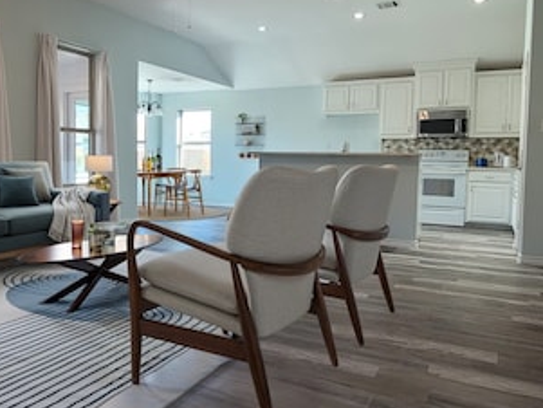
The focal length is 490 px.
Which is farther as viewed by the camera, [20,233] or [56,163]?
[56,163]

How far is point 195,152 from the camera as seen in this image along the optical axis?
10.2 meters

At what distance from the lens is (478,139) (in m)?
7.68

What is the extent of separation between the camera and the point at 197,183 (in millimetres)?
8934

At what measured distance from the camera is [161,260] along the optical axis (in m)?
1.98

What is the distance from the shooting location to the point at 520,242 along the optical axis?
4.75m

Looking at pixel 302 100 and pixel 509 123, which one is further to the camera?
pixel 302 100

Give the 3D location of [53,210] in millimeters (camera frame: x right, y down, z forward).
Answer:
(-1913, 54, 4149)

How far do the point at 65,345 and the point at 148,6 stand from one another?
4.89 metres

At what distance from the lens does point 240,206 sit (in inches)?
67.6

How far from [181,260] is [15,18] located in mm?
4350

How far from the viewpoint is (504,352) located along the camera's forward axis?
8.26 feet

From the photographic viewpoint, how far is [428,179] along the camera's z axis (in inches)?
296

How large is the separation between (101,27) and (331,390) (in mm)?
5535

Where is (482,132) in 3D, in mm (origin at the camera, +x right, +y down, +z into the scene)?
(3062, -1055, 7421)

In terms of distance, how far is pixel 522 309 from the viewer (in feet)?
10.7

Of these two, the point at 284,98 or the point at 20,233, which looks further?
the point at 284,98

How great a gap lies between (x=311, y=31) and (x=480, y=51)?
2.40 m

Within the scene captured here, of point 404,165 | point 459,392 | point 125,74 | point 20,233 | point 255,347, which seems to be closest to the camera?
point 255,347

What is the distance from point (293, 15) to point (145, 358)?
5315mm

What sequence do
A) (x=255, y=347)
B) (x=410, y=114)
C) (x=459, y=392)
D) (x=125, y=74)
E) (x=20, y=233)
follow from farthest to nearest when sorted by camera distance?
(x=410, y=114)
(x=125, y=74)
(x=20, y=233)
(x=459, y=392)
(x=255, y=347)

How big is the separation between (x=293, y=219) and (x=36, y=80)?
460cm

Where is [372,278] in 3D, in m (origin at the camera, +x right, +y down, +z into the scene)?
(0.78, 0.58, 3.94)
